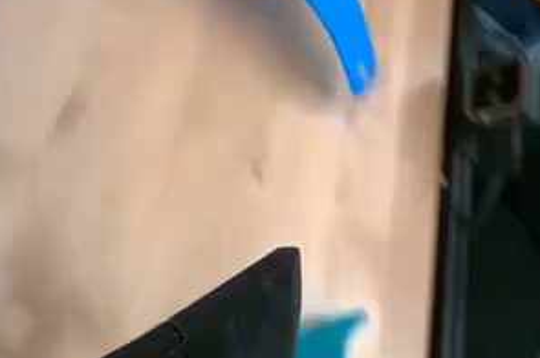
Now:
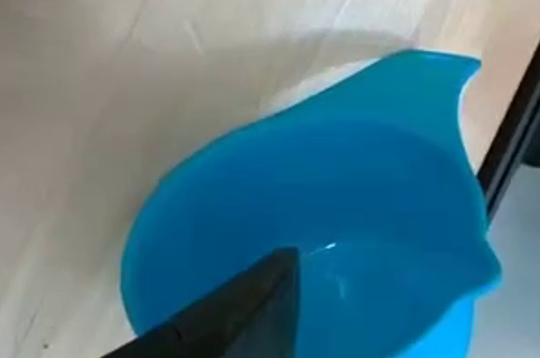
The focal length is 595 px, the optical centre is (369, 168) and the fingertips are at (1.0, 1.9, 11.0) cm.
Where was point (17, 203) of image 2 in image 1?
out of view
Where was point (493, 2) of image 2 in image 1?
[373, 260]
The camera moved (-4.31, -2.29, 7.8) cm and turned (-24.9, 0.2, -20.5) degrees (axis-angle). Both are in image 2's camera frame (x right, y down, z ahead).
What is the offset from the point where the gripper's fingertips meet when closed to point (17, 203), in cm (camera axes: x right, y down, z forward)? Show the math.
Same point in image 1: out of view, so can't triangulate
Depth ≈ 13.6 cm
Right of the camera = (x − centre x) × depth ÷ focal length = (17 − 369) × 13.6 ÷ 595 = -8.0 cm
Down from the camera = (y − centre y) × depth ÷ focal length = (203 − 168) × 13.6 ÷ 595 = 0.8 cm
From the fingertips = (right, down, depth) − fingertips = (-8.0, 0.8, 13.6) − (1.0, 1.9, 11.0) = (-9.0, -1.1, 2.6) cm
Between the fingers? no
